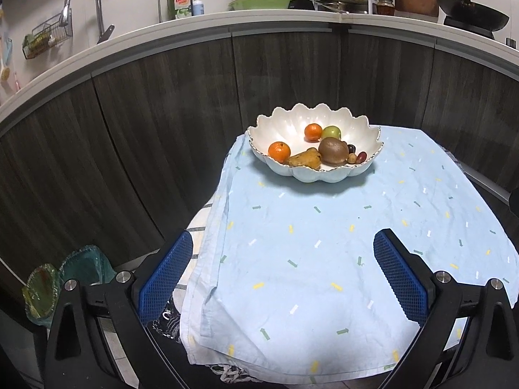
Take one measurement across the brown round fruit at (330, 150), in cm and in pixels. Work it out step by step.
Actual span ≈ 6.1 cm
Edges: (318, 148), (347, 155)
Apparent span = sqrt((347 - 318)^2 + (155 - 148)^2) = 30 px
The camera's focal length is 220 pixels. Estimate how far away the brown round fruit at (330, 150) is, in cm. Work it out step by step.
Distance from the camera = focal length * actual span / apparent span = 220 * 6.1 / 30 = 44.7 cm
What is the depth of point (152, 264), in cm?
7.2
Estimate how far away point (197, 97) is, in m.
0.564
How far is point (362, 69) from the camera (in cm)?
72.1
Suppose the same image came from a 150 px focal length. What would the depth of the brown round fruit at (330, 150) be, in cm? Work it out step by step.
Distance from the camera = focal length * actual span / apparent span = 150 * 6.1 / 30 = 30.5 cm
